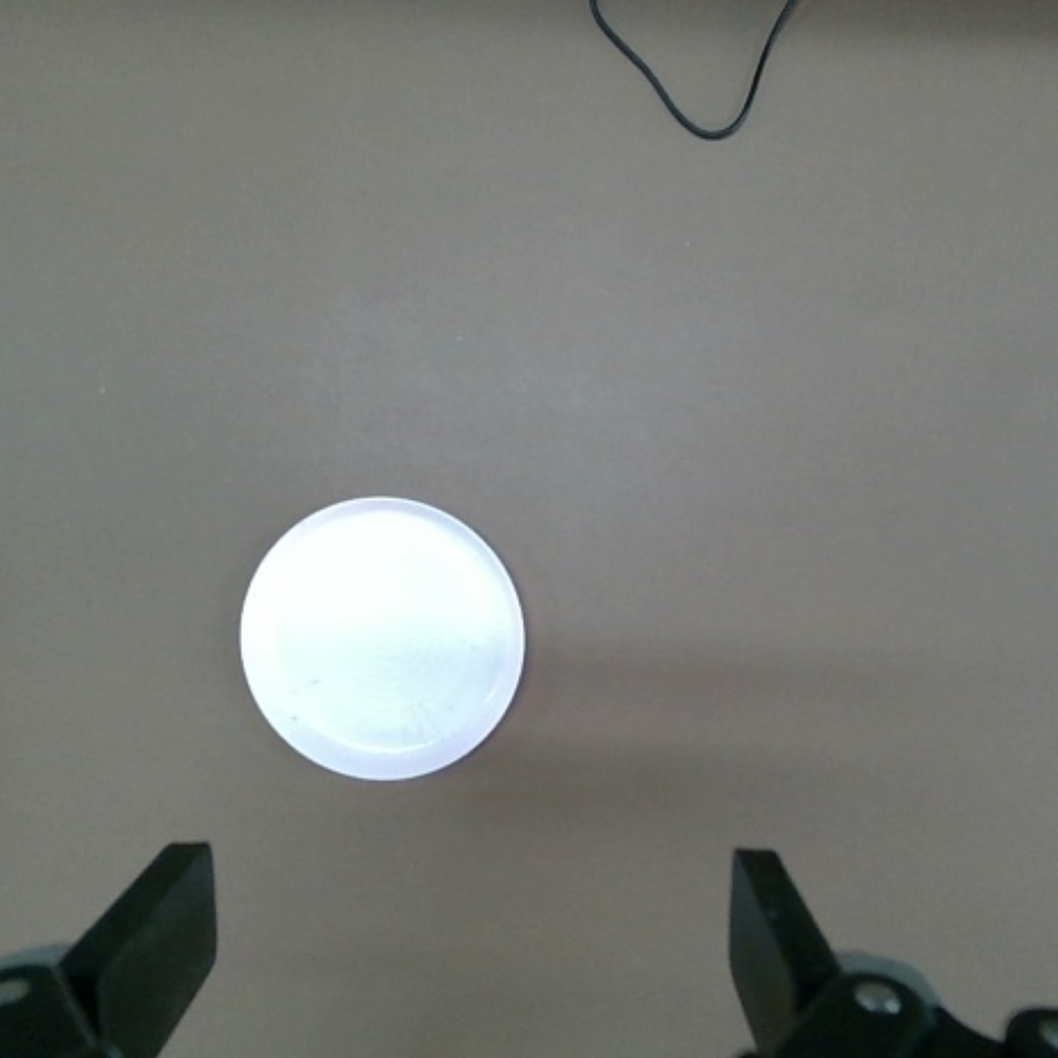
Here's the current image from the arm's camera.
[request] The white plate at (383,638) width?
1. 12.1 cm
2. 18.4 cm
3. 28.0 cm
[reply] 2
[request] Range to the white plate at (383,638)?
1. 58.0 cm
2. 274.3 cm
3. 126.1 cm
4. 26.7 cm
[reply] 1
